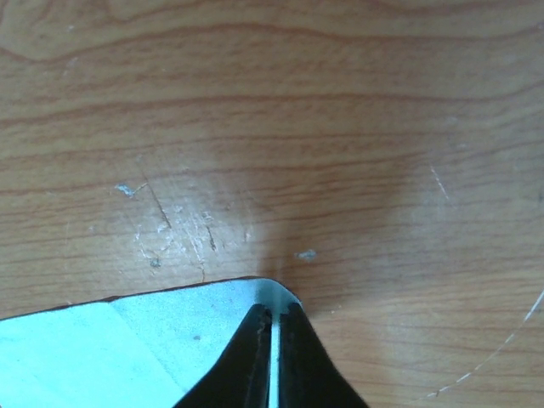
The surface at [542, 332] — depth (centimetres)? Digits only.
9.2

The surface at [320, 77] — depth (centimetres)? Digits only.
6.4

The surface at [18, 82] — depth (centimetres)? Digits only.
7.1

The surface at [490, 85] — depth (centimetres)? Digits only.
6.2

